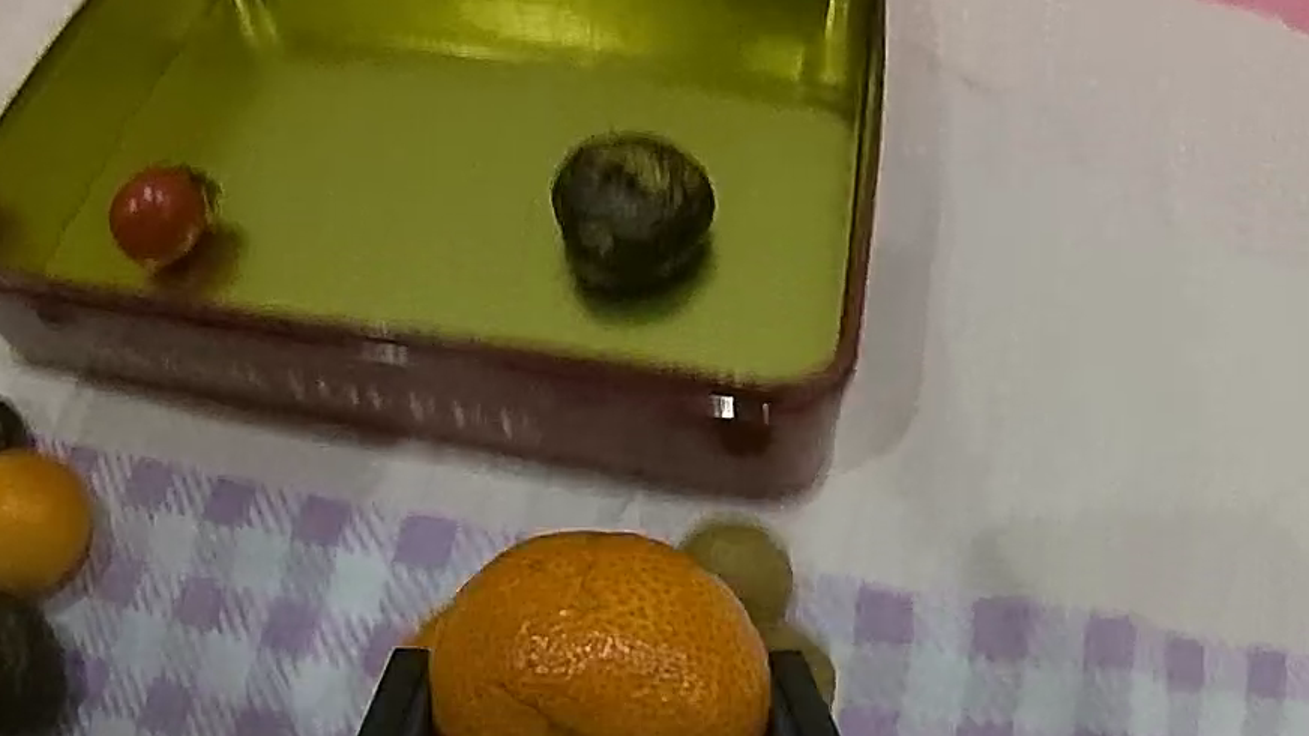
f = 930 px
Input: Could you tell me whether the dark wrinkled fruit @ x=629, y=196 would fit into a gap 86 mm wide?
[1] No
[2] Yes
Output: 2
Input: Of the gold tin tray @ x=379, y=47 and the orange @ x=596, y=670, which sits deeper in the scene?
[1] the gold tin tray
[2] the orange
Output: 1
Input: Next, the distance between the gold tin tray @ x=379, y=47 and the orange @ x=596, y=670.
[1] 248 mm
[2] 494 mm
[3] 986 mm
[4] 124 mm
Output: 1
